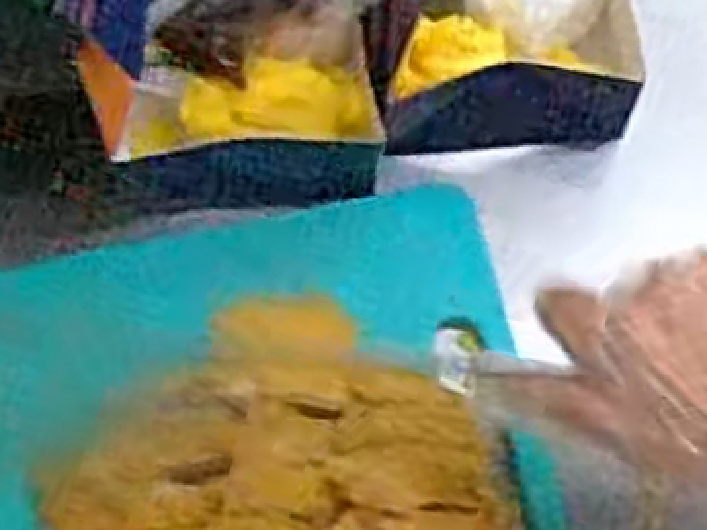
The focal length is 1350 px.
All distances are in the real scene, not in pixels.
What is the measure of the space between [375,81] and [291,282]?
91 mm

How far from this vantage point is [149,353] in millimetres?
560

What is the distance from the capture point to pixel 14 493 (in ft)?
1.727

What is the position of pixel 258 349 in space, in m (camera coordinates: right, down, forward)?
(-0.037, 0.033, 0.531)

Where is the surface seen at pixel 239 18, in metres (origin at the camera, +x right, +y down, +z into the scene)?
(-0.047, -0.100, 0.553)

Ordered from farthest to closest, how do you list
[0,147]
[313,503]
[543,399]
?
[0,147] → [313,503] → [543,399]

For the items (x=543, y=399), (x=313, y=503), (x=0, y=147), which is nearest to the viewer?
(x=543, y=399)

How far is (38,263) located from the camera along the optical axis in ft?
1.850

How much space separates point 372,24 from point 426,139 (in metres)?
0.057

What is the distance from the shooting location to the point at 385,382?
0.531 meters

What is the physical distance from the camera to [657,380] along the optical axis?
0.428 meters

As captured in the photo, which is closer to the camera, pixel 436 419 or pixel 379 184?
pixel 436 419

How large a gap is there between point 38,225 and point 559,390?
0.244 m

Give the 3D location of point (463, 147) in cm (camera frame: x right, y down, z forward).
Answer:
(4.8, -5.1, 59.4)

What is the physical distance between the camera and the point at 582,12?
58.7cm

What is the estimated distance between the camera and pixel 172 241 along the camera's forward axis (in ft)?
1.874

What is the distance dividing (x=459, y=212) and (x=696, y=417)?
179 millimetres

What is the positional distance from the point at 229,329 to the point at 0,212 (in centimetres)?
11.6

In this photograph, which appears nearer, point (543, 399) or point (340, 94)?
point (543, 399)

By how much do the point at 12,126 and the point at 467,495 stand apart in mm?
243

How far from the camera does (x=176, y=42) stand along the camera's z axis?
1.824 ft

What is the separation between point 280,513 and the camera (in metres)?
0.510

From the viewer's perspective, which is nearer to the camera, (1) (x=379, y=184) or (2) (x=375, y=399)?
(2) (x=375, y=399)
